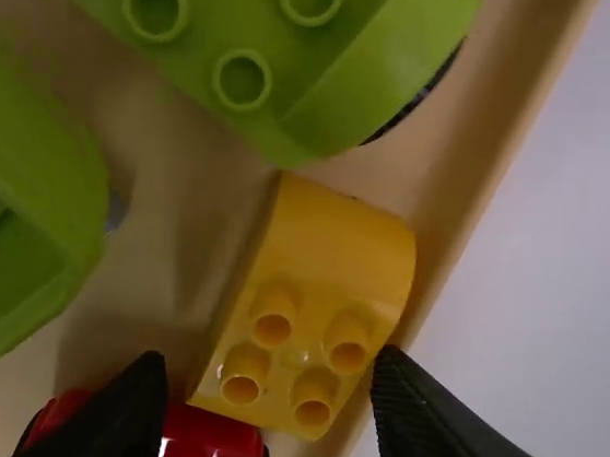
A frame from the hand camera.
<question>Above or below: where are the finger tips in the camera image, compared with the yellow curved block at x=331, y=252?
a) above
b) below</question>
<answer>b)</answer>
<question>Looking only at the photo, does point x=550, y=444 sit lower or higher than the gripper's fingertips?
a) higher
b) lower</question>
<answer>b)</answer>
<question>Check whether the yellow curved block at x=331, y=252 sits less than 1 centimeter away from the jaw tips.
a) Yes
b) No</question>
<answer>b)</answer>
